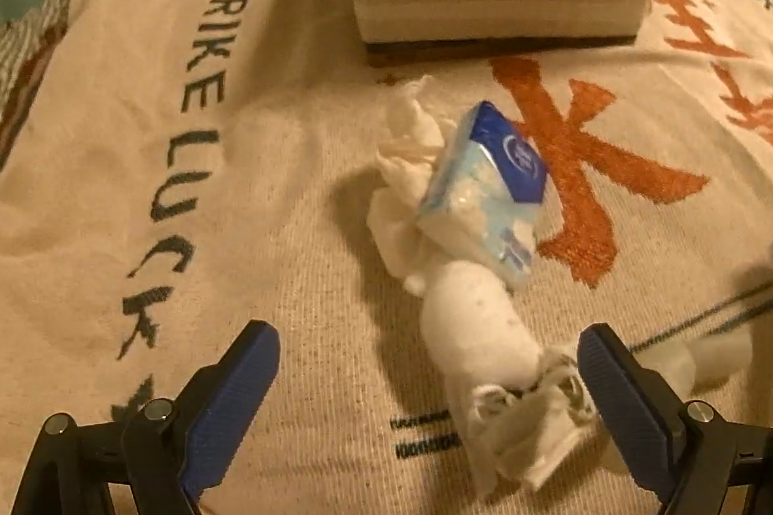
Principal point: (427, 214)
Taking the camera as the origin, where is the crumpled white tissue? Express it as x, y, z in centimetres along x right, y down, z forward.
(-0.9, -2.3, 17.2)
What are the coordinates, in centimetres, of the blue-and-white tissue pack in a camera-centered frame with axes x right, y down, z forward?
(2.2, -0.8, 14.9)
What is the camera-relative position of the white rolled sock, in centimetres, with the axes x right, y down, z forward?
(2.1, 3.9, 13.0)
